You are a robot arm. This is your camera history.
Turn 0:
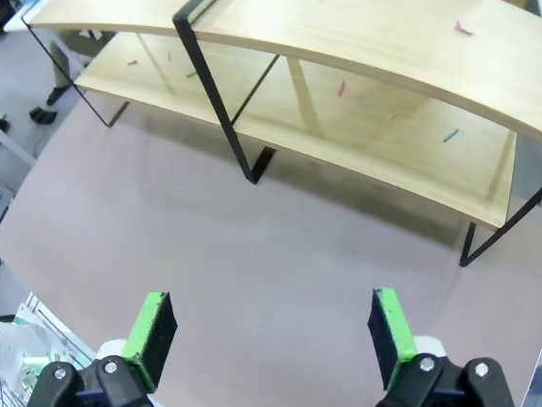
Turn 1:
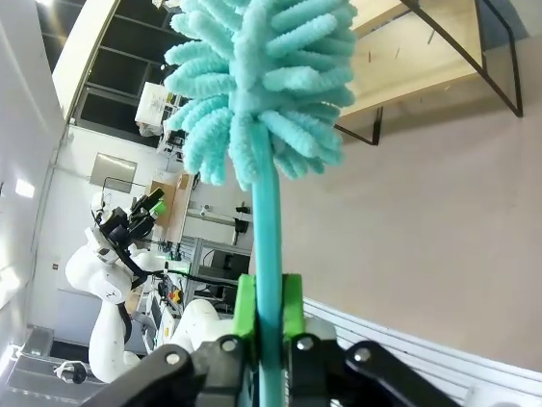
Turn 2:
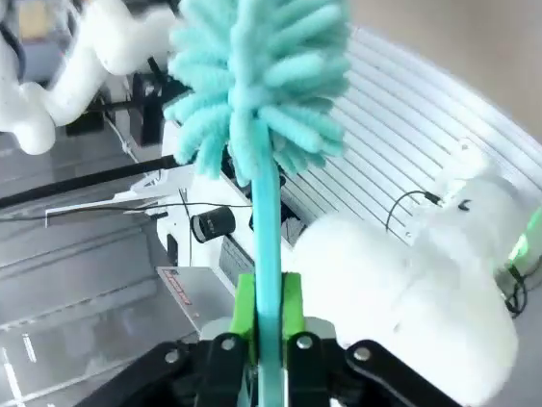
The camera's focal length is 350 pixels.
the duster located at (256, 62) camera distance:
104 mm
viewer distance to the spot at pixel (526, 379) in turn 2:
498 mm
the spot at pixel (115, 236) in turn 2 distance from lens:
3712 mm
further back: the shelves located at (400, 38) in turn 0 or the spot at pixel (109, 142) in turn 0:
The spot at pixel (109, 142) in turn 0
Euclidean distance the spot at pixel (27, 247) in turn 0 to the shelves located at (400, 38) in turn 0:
834 mm
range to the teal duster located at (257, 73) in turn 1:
107 mm
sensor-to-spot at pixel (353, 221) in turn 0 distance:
574 mm
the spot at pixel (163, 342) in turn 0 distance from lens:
113 mm
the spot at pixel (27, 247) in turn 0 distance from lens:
671 mm
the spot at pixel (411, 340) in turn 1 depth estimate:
634 mm
